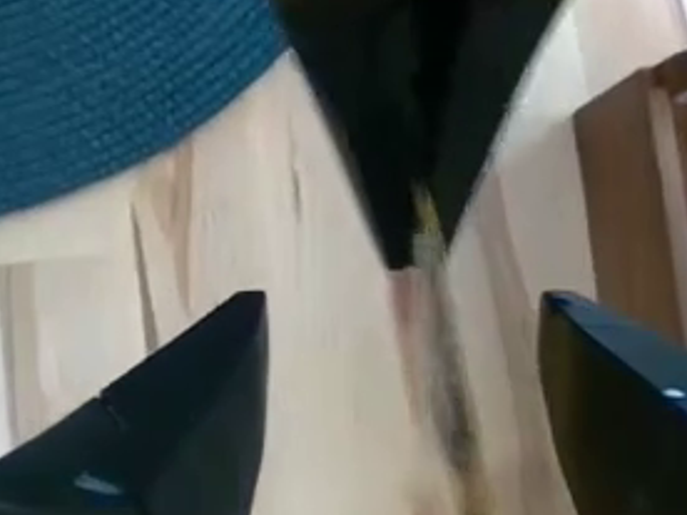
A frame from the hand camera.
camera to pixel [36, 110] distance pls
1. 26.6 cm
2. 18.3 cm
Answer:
1.
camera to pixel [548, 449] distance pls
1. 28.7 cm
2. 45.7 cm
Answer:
1.
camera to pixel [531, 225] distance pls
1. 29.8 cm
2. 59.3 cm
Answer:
1.
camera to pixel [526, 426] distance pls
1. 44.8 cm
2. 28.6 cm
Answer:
2.
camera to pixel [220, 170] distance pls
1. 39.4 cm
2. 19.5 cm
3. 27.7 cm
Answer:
3.
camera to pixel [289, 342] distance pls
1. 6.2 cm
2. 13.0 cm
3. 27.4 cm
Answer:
3.
